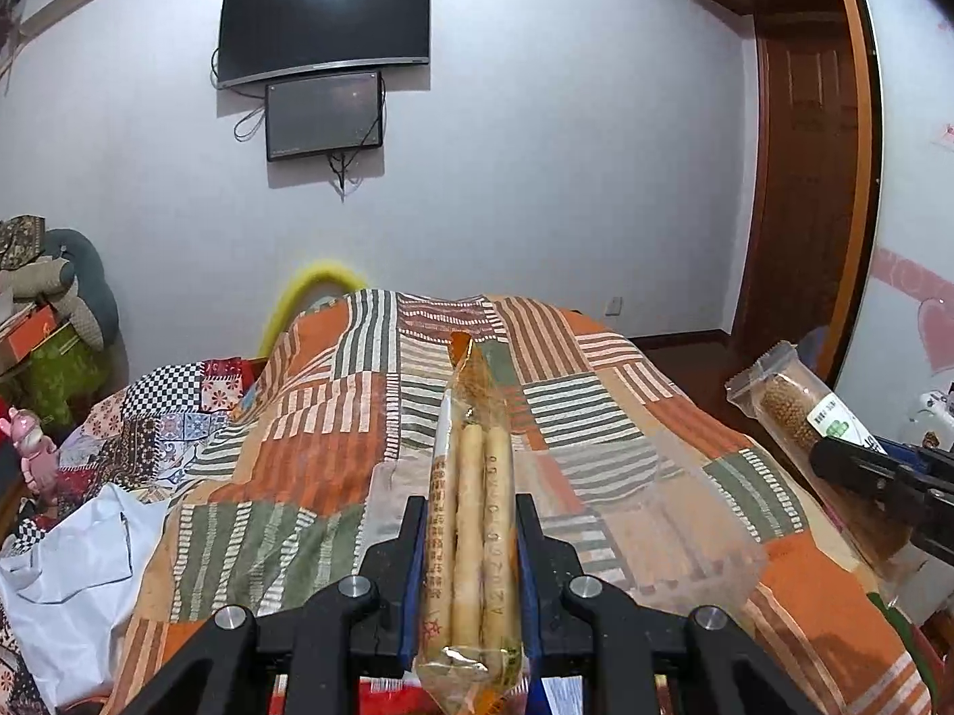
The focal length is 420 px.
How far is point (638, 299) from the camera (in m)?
1.868
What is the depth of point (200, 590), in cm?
27.1
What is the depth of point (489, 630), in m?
0.081
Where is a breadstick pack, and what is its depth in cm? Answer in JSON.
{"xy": [470, 659], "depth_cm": 7.6}
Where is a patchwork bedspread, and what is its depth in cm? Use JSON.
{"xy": [263, 525], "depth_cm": 31.9}
